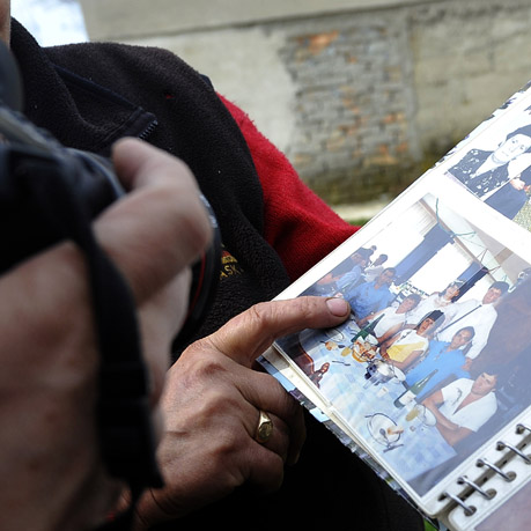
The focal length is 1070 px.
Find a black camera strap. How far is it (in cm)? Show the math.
Position in the image: (113, 344)
Opposite edges: (60, 179), (146, 485)
Span in the image = sqrt((146 - 60)^2 + (485 - 179)^2) = 318 px
True span: about 14.5 cm
Distance = focal length * true span / span in the image = 1070 * 14.5 / 318 = 48.8 cm
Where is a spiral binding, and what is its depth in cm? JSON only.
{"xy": [498, 466], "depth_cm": 65.6}
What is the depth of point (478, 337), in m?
0.709
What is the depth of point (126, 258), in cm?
49.9
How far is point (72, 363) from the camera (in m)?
0.488
